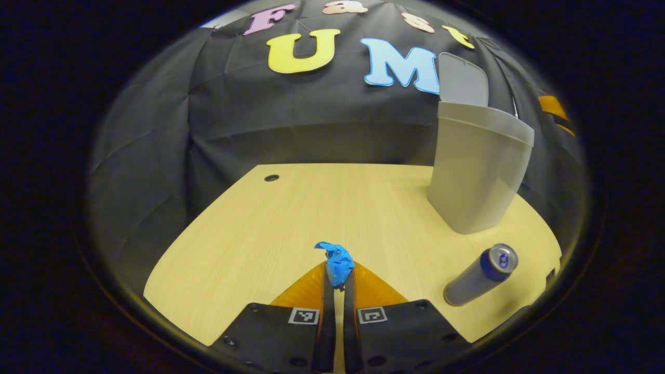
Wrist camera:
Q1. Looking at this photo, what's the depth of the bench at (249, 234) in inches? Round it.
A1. Approx. 13 inches.

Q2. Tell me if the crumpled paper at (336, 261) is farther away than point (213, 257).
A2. No.

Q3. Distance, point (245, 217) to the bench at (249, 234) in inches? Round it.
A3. Approx. 3 inches.

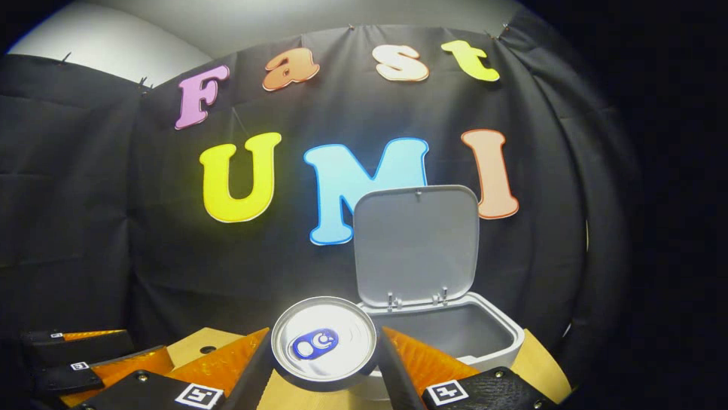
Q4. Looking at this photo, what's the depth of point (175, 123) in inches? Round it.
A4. Approx. 26 inches.

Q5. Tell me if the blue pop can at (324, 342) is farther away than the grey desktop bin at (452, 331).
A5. No.

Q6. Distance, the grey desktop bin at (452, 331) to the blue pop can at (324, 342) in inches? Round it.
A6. Approx. 13 inches.

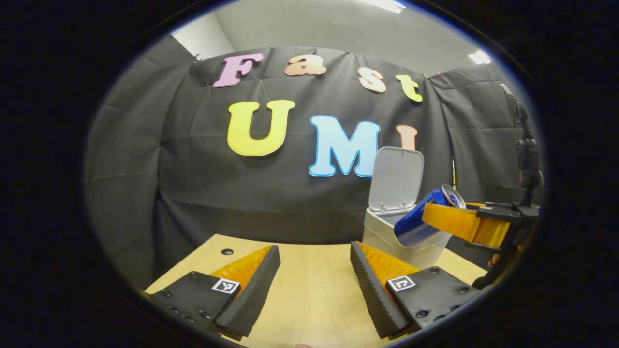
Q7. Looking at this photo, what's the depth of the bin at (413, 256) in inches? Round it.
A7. Approx. 9 inches.

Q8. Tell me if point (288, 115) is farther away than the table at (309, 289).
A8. Yes.

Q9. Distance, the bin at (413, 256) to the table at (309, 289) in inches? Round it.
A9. Approx. 13 inches.

